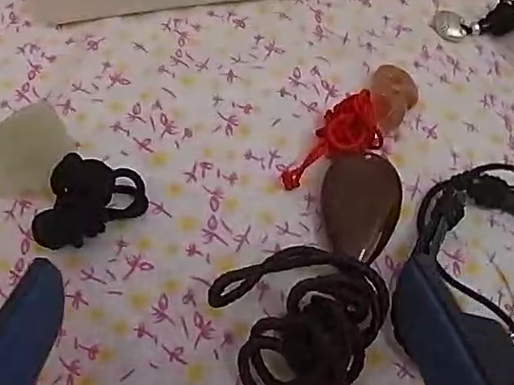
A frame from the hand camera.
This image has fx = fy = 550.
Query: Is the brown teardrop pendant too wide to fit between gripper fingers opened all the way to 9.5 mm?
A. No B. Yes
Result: B
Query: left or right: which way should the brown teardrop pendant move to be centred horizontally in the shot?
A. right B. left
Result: B
